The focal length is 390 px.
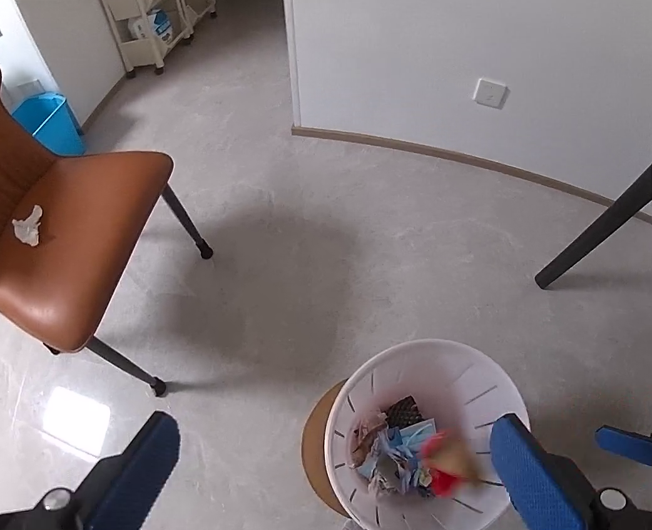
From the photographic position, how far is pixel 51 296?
59.1cm

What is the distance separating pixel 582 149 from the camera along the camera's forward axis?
1.088m

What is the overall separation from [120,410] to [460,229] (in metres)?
1.157

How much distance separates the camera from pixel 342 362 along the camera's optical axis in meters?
0.976

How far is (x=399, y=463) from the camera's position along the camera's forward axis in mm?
500

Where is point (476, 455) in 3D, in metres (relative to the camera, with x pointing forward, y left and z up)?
(0.492, -0.226, -0.278)

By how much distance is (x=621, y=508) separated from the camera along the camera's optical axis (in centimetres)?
5.3

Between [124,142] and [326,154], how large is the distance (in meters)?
0.865

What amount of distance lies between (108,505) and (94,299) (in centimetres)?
64.4

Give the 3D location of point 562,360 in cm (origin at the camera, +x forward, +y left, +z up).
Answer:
(95.8, -70.0, -25.9)

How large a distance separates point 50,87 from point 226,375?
4.895 ft

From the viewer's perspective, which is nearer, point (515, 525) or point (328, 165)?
point (515, 525)

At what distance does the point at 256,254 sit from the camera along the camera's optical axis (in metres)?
1.135

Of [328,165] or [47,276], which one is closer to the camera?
[47,276]

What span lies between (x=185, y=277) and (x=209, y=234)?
0.159m

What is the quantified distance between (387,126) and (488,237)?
0.512 meters

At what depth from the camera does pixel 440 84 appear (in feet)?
3.507

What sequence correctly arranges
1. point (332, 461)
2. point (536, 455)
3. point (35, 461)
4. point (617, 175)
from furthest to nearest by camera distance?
point (617, 175)
point (35, 461)
point (332, 461)
point (536, 455)

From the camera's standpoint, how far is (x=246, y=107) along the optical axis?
4.842 feet

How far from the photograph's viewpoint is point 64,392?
93.2cm

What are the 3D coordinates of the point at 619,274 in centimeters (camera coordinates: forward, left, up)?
(109.7, -105.4, 0.6)

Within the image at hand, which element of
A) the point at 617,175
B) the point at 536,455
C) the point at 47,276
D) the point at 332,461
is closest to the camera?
the point at 536,455
